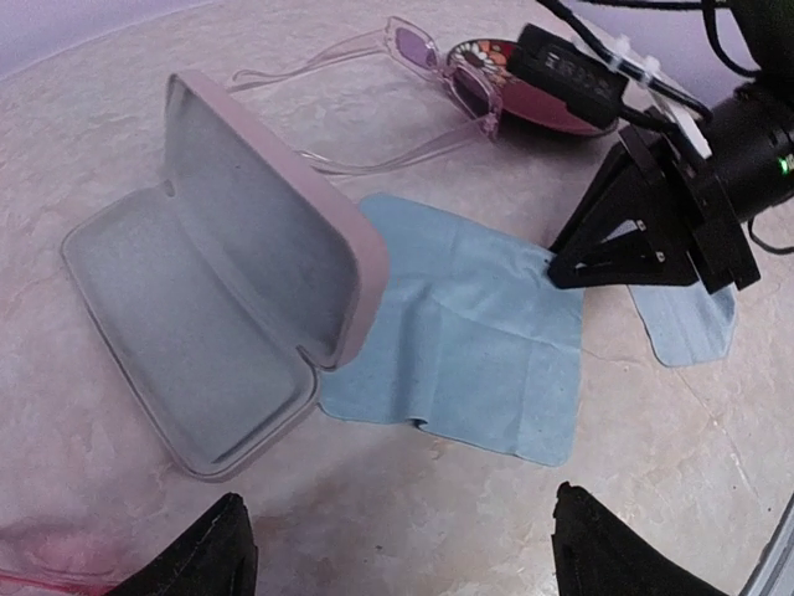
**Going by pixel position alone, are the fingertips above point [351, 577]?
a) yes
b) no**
a)

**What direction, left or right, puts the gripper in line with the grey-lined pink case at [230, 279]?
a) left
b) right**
a)

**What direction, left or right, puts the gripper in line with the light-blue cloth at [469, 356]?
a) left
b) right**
b)

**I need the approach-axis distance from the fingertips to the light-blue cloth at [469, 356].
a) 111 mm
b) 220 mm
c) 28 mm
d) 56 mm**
a)

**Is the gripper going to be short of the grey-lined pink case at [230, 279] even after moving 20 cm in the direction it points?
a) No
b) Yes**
a)

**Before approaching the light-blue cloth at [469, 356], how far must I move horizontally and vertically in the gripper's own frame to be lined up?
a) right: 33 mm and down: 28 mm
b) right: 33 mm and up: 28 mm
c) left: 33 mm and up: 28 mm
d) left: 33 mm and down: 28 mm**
a)

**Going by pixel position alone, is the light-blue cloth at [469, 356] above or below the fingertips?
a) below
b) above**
b)

